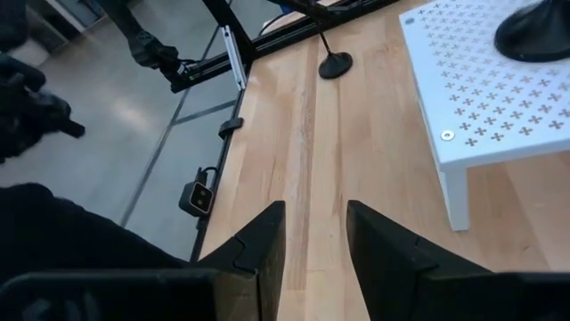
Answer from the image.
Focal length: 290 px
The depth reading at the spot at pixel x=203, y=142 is 230.8 cm.
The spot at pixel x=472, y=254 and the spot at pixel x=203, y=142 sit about 220.6 cm from each other.
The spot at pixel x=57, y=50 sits 512.6 cm from the camera.
